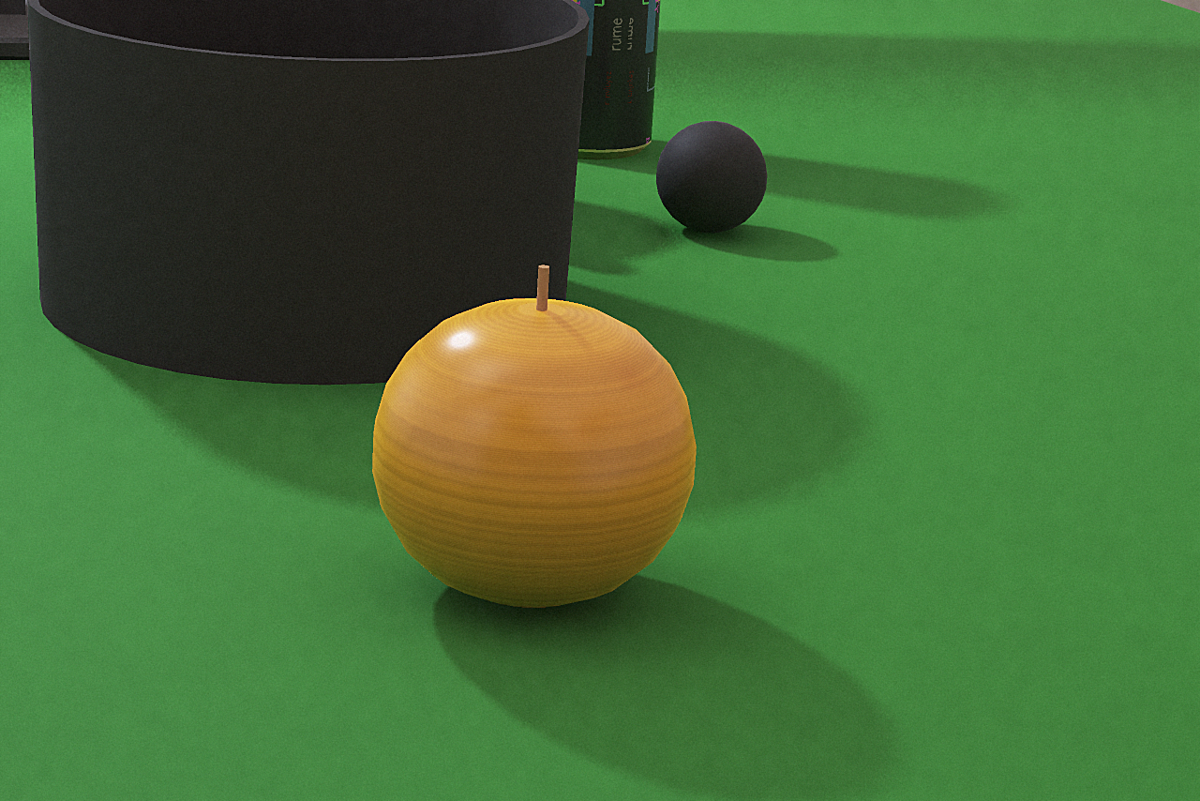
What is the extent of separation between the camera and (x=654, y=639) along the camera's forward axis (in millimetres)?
580

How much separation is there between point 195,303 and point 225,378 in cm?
2.3

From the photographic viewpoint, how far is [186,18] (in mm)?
847

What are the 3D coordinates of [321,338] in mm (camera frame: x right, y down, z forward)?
(-80, -18, 729)

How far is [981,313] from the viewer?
2.758 feet

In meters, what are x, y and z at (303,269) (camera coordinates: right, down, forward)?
(-0.084, -0.037, 0.721)

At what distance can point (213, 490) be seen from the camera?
652 millimetres

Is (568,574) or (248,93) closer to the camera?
(568,574)

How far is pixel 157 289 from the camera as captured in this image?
73.1 centimetres

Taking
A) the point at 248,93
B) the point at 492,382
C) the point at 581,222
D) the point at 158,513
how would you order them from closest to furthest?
1. the point at 492,382
2. the point at 158,513
3. the point at 248,93
4. the point at 581,222

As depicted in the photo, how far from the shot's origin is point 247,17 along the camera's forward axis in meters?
0.86

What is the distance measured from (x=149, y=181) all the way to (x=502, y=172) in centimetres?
10.1

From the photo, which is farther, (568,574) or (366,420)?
(366,420)

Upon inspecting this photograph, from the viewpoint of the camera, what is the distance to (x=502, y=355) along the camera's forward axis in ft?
1.85

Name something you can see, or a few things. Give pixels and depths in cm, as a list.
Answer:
- ball (712, 176): 89.3 cm

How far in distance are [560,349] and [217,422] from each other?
0.17m

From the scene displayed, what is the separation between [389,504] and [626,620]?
6.1 centimetres

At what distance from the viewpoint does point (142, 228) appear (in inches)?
28.61
